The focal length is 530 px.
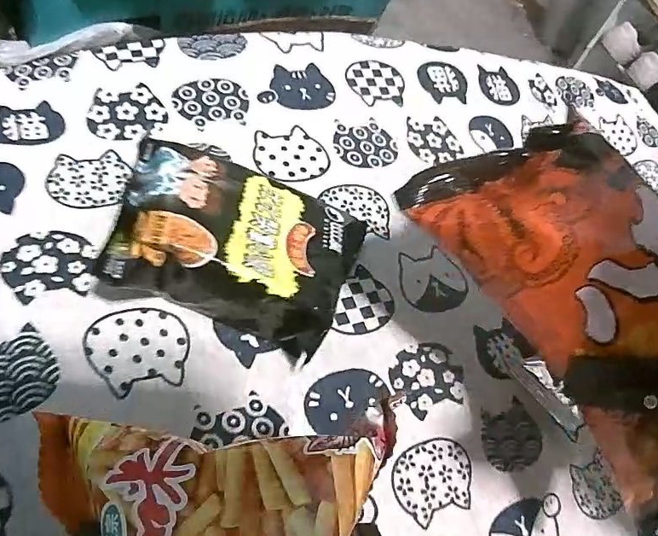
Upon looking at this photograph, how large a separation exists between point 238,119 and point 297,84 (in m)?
0.046

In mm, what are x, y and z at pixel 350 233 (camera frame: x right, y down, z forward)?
(11, -17, 250)

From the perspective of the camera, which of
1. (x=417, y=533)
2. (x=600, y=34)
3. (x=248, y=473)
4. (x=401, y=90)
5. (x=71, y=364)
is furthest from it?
(x=600, y=34)

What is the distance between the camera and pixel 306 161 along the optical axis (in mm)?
275

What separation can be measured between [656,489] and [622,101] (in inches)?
14.40

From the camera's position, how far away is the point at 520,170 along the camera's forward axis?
18.3cm

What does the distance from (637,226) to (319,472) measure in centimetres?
14.0

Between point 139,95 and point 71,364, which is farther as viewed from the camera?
point 139,95

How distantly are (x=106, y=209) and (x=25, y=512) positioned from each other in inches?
5.22

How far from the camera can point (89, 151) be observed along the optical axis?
0.228m

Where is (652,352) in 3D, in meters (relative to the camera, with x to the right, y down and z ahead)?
(0.113, 0.020, 0.154)

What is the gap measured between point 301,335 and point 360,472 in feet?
0.339

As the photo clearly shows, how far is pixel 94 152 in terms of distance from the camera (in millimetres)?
229

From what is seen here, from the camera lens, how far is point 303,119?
28.7cm

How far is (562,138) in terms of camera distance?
0.183 metres

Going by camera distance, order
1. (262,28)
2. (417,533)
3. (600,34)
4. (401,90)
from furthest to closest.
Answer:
(600,34)
(262,28)
(401,90)
(417,533)

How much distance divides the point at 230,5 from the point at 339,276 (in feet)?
1.002

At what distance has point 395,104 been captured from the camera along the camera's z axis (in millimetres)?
318

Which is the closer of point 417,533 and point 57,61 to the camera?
point 417,533

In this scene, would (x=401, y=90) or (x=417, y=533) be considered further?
(x=401, y=90)

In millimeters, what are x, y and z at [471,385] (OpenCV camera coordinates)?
(70, 53, 241)

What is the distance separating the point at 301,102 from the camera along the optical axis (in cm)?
29.1

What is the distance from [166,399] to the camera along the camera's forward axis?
7.15 inches
